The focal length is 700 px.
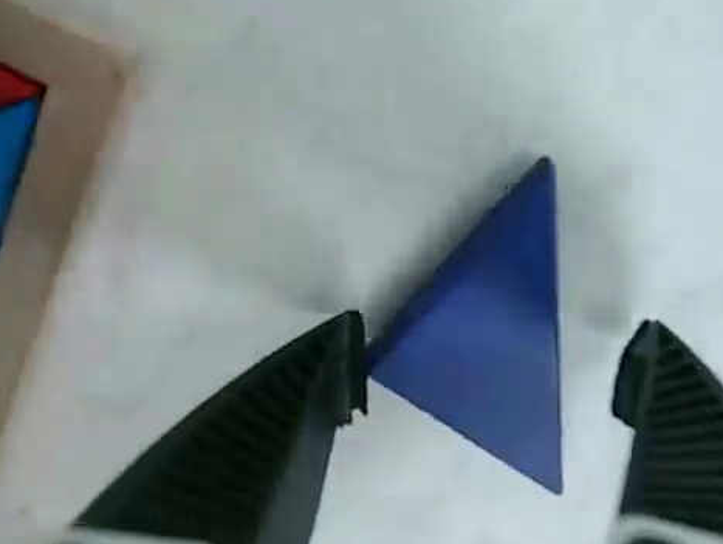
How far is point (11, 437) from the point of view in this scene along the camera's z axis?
0.148m

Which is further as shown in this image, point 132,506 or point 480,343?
point 480,343

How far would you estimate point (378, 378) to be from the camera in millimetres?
120

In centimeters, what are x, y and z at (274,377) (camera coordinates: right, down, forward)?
(-1.3, 1.6, 10.9)

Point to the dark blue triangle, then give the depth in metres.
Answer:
[499, 284], 0.107 metres

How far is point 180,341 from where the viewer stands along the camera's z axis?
0.132m

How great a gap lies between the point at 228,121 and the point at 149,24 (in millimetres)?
18

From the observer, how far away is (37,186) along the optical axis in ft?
0.360

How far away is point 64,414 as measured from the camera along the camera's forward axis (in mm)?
143

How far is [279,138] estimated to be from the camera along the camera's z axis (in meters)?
0.111

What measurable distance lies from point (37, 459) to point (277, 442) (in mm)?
77

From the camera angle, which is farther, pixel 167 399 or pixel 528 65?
pixel 167 399

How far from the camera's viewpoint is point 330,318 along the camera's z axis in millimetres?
119

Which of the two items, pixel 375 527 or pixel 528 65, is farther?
pixel 375 527

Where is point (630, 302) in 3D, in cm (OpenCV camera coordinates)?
(4.7, 0.5, 11.9)

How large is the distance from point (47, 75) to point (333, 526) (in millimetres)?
104

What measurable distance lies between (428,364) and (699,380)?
4.1 cm

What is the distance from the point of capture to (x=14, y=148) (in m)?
0.107
